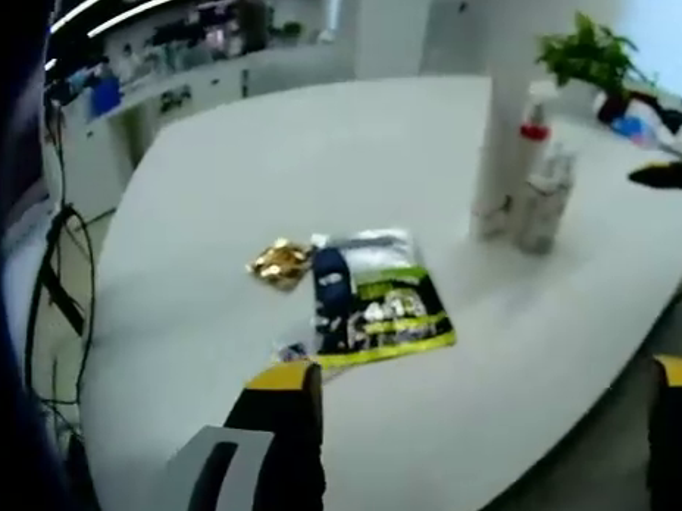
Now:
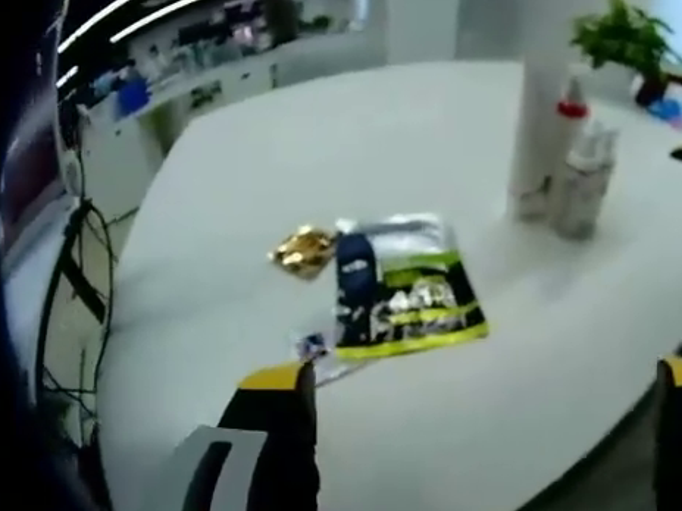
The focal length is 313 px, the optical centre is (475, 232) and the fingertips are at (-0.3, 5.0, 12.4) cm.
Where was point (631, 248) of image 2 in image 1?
[588, 266]
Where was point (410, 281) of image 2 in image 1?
[383, 293]
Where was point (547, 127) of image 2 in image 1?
[510, 149]
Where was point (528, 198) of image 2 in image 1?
[490, 218]
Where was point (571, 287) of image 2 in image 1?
[531, 302]
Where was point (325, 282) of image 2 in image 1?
[302, 294]
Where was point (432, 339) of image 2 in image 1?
[405, 347]
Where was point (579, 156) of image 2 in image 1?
[540, 177]
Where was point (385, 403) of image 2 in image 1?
[365, 406]
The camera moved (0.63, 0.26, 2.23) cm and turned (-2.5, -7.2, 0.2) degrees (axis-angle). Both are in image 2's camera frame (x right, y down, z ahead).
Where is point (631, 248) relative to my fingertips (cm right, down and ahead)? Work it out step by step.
In image 1: (588, 266)
Lens distortion: too large to triangulate
Depth ≈ 31.9 cm
Right of the camera ≈ 17.5 cm
Down from the camera ≈ 1.9 cm
From the fingertips = (right, down, depth) - fingertips = (17.5, 1.9, 31.9) - (-0.3, 5.0, 12.4) = (17.8, -3.1, 19.5) cm
Between the fingers? no
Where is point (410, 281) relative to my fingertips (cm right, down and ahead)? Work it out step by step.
In image 1: (383, 293)
Lens distortion: too large to triangulate
Depth ≈ 25.9 cm
Right of the camera ≈ -5.5 cm
Down from the camera ≈ 4.2 cm
From the fingertips = (right, down, depth) - fingertips = (-5.5, 4.2, 25.9) - (-0.3, 5.0, 12.4) = (-5.2, -0.8, 13.5) cm
Between the fingers? no
